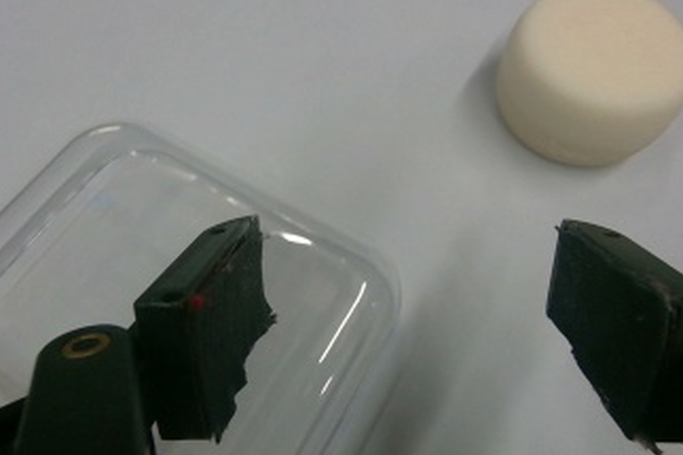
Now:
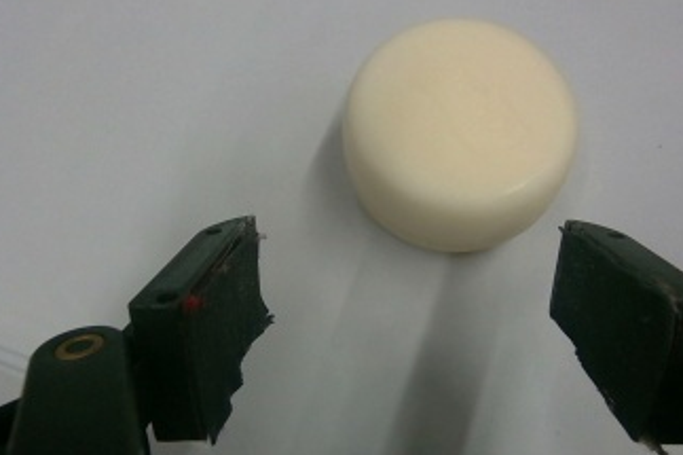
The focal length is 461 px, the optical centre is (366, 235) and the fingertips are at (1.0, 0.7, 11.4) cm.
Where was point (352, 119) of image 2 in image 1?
[523, 33]
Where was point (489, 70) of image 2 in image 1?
[632, 19]
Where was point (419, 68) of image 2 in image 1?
[578, 9]
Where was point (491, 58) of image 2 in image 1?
[634, 12]
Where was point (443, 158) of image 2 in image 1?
[590, 69]
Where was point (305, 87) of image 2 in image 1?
[465, 29]
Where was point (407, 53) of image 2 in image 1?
out of view
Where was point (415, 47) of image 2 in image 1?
out of view
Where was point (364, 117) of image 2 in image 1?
[534, 32]
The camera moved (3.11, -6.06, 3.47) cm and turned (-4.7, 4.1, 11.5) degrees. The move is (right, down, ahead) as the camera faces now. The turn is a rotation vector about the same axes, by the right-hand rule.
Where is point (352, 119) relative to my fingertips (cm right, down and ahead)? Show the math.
Same point in image 1: (523, 33)
Lens distortion: small
Corrected for the turn = (523, 33) rotated by (4.7, -4.1, -11.5) degrees = (445, -34)
Disparity in y = -34 - 119 = -153 px
Pixels from centre = -34 - 235 = -269 px
Depth = (focal length · move down - pixels from centre · move ahead) / disparity = (461 · (-6.06) - (-269) · 3.47) / (-153) = (-2793.66 - (-933.43)) / (-153) = -1860.23 / (-153) = 12.2 cm
Right of the camera = (x - centre x) · depth / focal length = (352 - 366) · 12.2 / 461 = -0.4 cm
Down from the camera = (y - centre y) · depth / focal length = (119 - 235) · 12.2 / 461 = -3.1 cm
Offset = (right, down, depth) - fingertips = (-0.4, -3.1, 12.2) - (1.0, 0.7, 11.4) = (-1.4, -3.8, 0.8) cm
Would closing now pinch that exact spot? no
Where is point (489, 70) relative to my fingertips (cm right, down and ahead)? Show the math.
Same point in image 1: (632, 19)
Lens distortion: small
Corrected for the turn = (632, 19) rotated by (4.7, -4.1, -11.5) degrees = (549, -67)
Disparity in y = -67 - 70 = -137 px
Pixels from centre = -67 - 235 = -302 px
Depth = (focal length · move down - pixels from centre · move ahead) / disparity = (461 · (-6.06) - (-302) · 3.47) / (-137) = (-2793.66 - (-1047.94)) / (-137) = -1745.72 / (-137) = 12.7 cm
Right of the camera = (x - centre x) · depth / focal length = (489 - 366) · 12.7 / 461 = 3.4 cm
Down from the camera = (y - centre y) · depth / focal length = (70 - 235) · 12.7 / 461 = -4.5 cm
Offset = (right, down, depth) - fingertips = (3.4, -4.5, 12.7) - (1.0, 0.7, 11.4) = (2.4, -5.2, 1.3) cm
Would closing now pinch that exact spot? no
